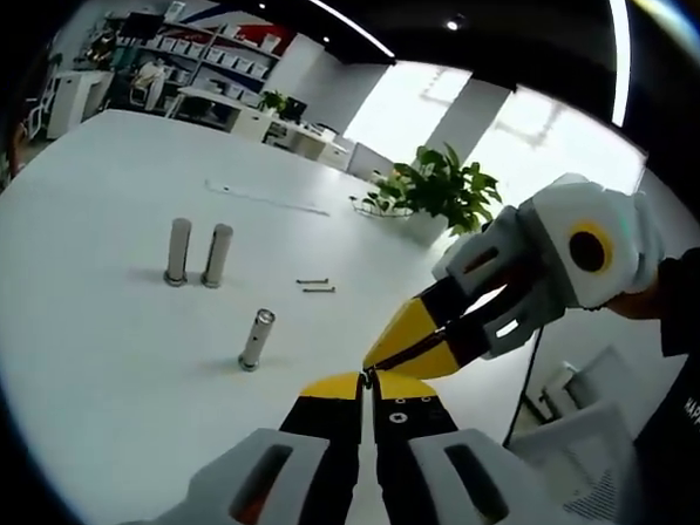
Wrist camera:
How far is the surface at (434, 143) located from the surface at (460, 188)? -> About 235.8cm.
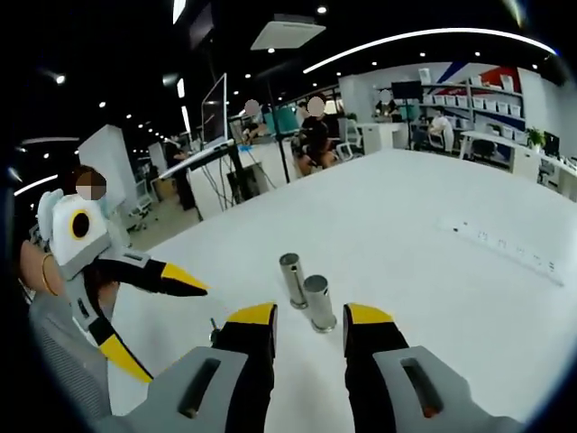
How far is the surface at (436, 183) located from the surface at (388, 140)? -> About 310.5cm.
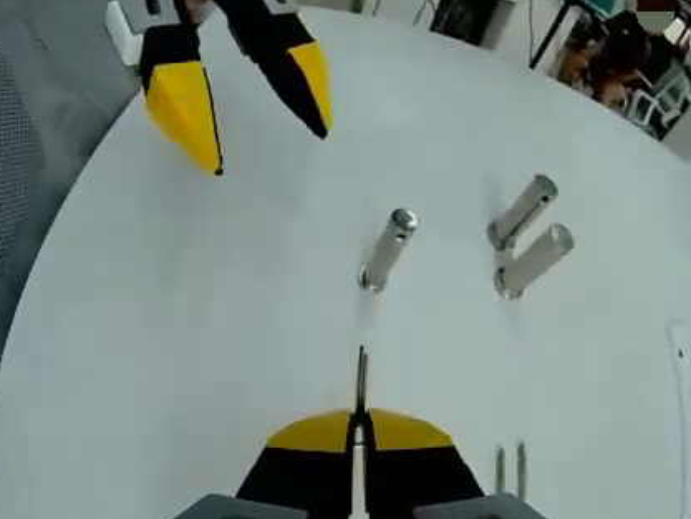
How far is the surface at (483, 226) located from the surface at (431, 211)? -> About 4.4cm.
